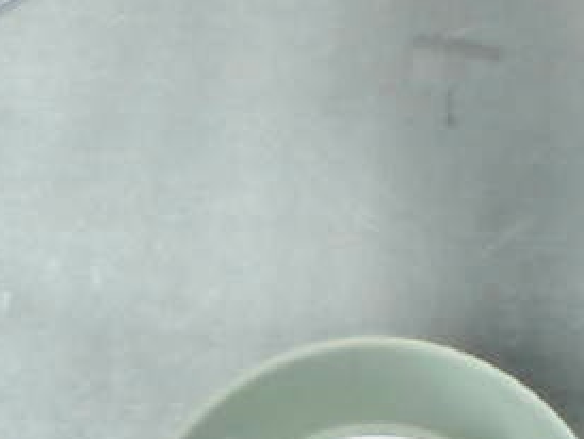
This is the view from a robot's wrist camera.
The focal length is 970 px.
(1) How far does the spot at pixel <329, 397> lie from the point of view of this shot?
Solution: It's roughly 119 millimeters from the lens.
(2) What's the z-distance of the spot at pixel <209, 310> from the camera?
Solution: It's 387 millimeters away.
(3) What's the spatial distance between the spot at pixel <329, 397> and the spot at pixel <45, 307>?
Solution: Best guess: 295 millimeters.
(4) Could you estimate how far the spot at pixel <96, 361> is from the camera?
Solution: Estimated at 389 millimeters.
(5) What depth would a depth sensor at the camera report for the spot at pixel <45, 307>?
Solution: Maybe 395 millimeters.
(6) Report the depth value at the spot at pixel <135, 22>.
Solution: The spot at pixel <135, 22> sits about 415 millimeters away.
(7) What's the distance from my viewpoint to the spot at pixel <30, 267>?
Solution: That's 399 millimeters.
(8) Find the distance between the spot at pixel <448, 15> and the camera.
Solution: Roughly 400 millimeters from the viewpoint.
